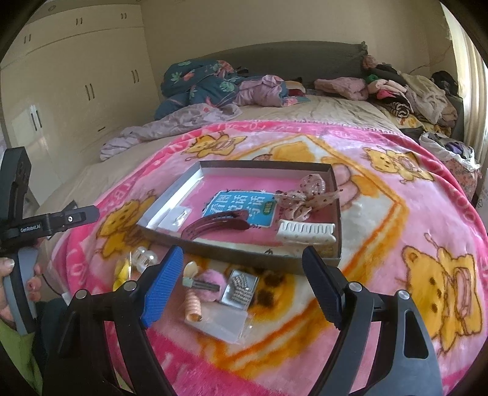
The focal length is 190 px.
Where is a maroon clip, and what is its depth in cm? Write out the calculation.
Location: (224, 220)
Edges: (183, 230), (247, 218)
Span in the image = sqrt((247 - 183)^2 + (230 - 218)^2) = 65 px
True span ≈ 9.8 cm
Depth = focal length * true span / span in the image = 190 * 9.8 / 65 = 28.6 cm
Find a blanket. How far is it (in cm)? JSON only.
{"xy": [192, 117], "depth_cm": 98.5}
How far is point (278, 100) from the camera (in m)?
1.08
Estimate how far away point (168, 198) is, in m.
0.35
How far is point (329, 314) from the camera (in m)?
0.07
